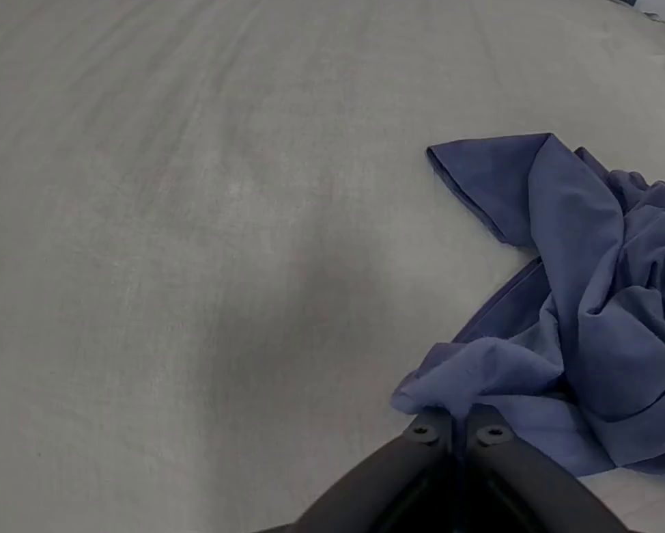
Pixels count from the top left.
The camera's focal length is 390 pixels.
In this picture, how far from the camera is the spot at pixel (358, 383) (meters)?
0.198 meters
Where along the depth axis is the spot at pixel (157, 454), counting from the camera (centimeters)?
17.6 centimeters
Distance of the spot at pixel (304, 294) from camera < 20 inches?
yes
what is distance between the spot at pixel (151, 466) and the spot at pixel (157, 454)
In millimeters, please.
7 millimeters
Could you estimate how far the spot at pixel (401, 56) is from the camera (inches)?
14.0 inches
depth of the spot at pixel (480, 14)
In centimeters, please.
44.4 centimeters
